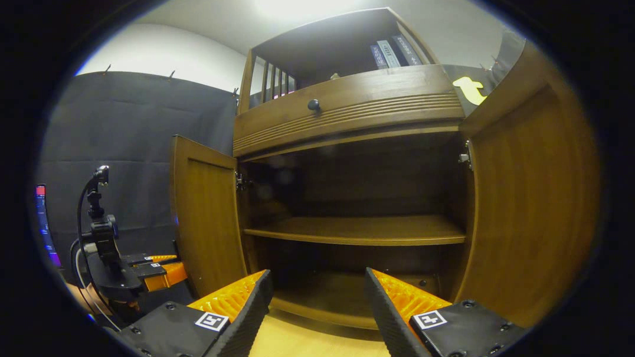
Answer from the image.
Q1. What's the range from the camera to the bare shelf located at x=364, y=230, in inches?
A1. Somewhere near 16.7 inches.

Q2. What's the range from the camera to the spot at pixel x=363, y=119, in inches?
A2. Somewhere near 13.4 inches.

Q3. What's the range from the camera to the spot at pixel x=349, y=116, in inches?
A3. Somewhere near 14.0 inches.

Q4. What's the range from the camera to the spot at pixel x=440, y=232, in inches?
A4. Somewhere near 12.3 inches.

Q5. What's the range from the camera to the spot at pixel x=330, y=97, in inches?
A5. Somewhere near 15.0 inches.

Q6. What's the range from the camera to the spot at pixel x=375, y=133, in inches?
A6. Somewhere near 13.2 inches.

